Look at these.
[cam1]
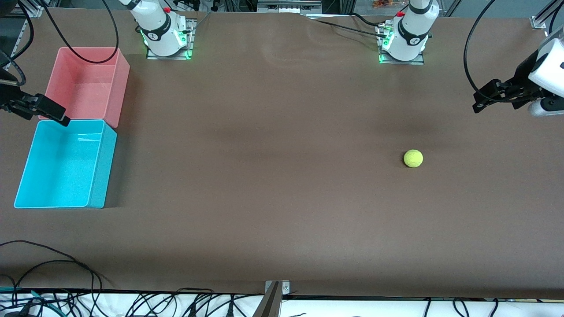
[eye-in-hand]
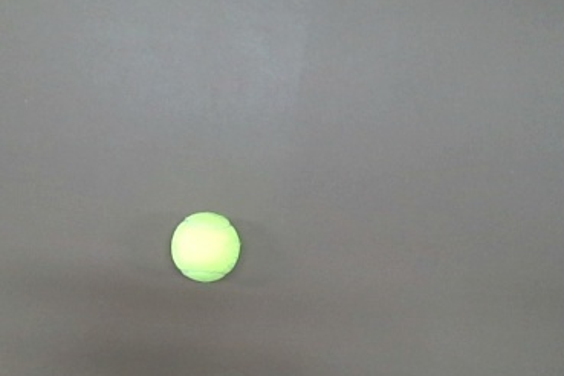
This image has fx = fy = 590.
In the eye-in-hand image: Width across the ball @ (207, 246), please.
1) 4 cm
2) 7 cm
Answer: 2) 7 cm
